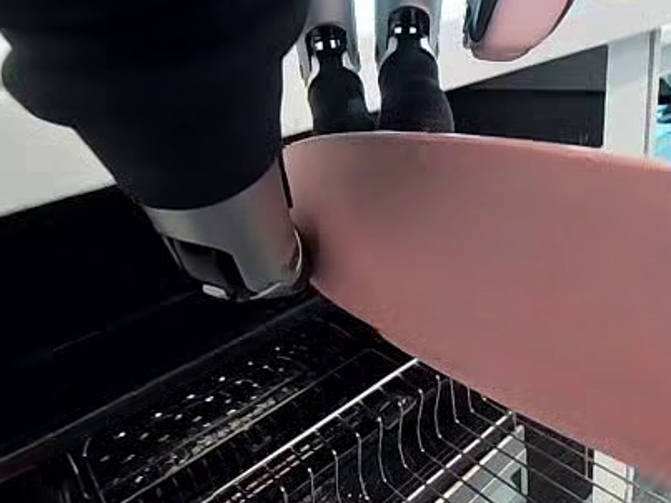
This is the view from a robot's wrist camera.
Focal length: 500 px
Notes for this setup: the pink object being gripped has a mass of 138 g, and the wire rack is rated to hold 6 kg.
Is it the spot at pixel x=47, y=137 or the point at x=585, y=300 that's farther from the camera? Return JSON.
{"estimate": "spot at pixel x=47, y=137"}

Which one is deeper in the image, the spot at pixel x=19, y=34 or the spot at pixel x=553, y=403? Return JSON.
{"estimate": "spot at pixel x=553, y=403"}

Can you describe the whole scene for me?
A close-up view shows black and silver robotic fingers pinching a smooth pink object that looks like a plate. Below it is a metal wire rack with a dark, perforated surface beneath, and white surfaces are visible in the background. Part of another pink object shows near the top edge.

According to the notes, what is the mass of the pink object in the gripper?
138 g

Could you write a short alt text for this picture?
A robotic hand with black and silver fingers grips a pink plate-like object above a metal wire rack.

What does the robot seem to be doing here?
It seems to be putting a pink dish into a wire rack or taking it out.

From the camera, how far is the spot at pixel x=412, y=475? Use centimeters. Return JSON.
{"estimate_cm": 44.8}

